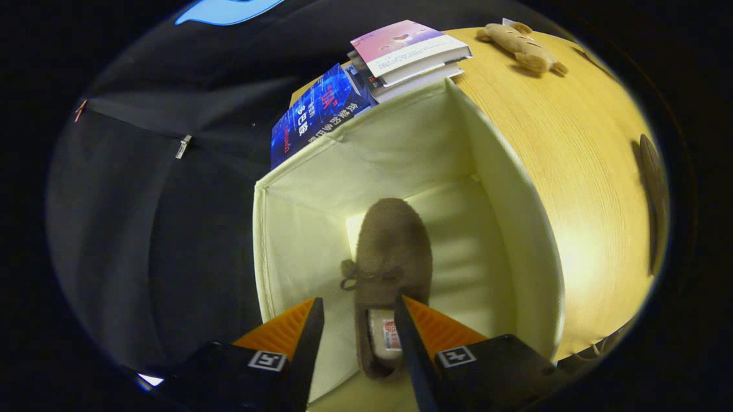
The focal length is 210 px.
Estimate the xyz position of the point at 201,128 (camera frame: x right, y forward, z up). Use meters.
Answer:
(-0.671, 0.625, 0.382)

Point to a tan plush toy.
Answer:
(523,46)

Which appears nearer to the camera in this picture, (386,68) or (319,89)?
(386,68)

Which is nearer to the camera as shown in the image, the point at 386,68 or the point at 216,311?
the point at 386,68

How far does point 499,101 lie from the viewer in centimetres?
24.9

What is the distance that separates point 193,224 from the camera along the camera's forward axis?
0.575 m

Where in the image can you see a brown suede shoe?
(392,242)

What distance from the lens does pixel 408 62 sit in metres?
0.240

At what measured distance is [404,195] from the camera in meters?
0.287

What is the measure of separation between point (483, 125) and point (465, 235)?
17.3 centimetres

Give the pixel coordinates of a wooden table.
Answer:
(562,144)

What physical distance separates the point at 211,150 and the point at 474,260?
3.161 feet

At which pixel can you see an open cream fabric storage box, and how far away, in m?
(301, 248), 0.229 m

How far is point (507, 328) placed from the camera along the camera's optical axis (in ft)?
0.574

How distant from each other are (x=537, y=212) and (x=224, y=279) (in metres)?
0.839

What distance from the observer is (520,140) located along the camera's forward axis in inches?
8.93

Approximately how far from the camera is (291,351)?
7.1 cm

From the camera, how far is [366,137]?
175 mm

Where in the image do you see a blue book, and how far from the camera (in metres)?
(314,115), 0.375 metres

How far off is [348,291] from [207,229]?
65.5 cm

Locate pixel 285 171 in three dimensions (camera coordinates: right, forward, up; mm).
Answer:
(-83, 206, 41)

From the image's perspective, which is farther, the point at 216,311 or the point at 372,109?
the point at 216,311
